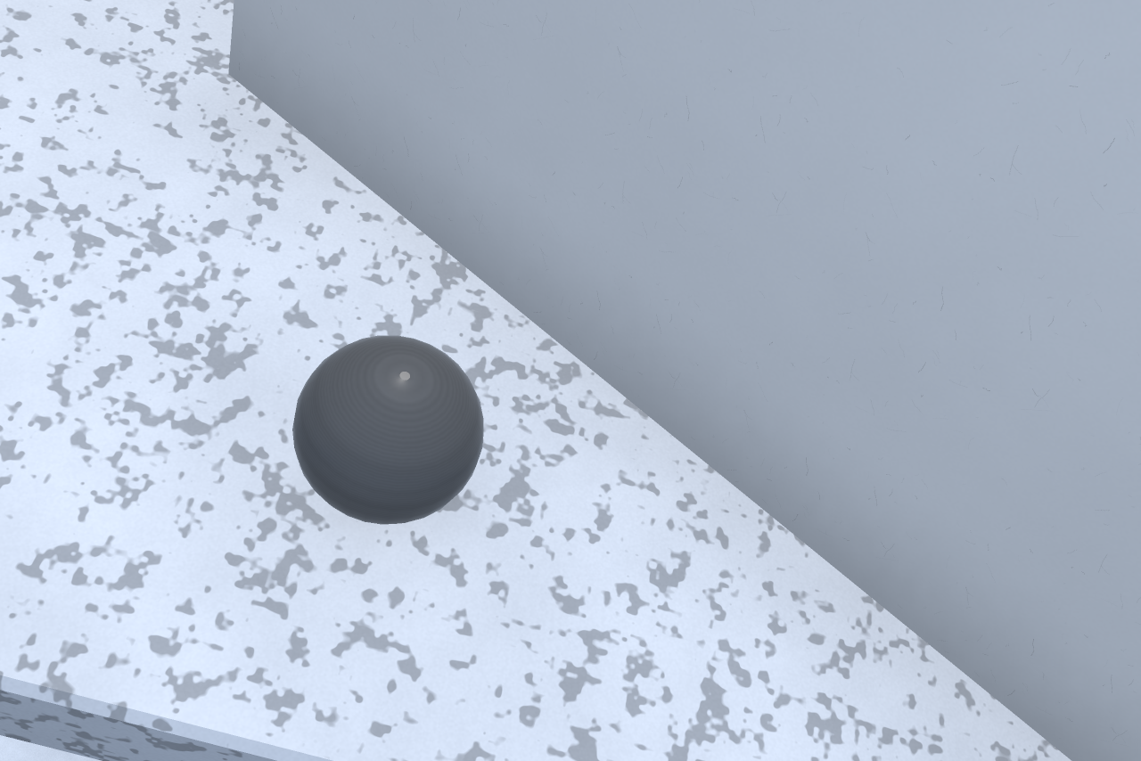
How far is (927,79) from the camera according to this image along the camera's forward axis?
0.711ft

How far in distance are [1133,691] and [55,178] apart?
0.271m

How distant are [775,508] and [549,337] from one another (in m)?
0.070

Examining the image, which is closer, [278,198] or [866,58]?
[866,58]

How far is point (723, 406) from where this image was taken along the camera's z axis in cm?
29.5

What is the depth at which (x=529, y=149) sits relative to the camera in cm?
28.6

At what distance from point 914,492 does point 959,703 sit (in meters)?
0.055

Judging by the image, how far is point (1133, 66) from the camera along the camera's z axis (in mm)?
194

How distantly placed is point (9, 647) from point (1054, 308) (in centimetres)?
20.4

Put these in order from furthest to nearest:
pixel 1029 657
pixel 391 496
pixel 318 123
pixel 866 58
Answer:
pixel 318 123 → pixel 1029 657 → pixel 391 496 → pixel 866 58

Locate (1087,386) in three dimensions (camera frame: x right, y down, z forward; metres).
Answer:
(0.095, 0.001, 0.231)

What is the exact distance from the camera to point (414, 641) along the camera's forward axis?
26.3 cm

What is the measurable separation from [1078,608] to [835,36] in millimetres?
129

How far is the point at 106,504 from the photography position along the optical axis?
0.261 metres

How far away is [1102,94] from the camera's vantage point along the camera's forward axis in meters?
0.200

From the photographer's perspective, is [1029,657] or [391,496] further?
[1029,657]

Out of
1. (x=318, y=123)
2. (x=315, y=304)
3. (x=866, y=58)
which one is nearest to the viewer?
(x=866, y=58)

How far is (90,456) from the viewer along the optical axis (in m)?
0.267

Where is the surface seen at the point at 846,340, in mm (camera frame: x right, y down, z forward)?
(57, -8, 261)

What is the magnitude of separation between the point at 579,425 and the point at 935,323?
0.310 ft

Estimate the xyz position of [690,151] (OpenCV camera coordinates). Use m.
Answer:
(0.024, -0.047, 0.258)

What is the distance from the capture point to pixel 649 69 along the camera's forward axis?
0.828 feet

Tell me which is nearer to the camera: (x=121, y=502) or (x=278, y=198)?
(x=121, y=502)
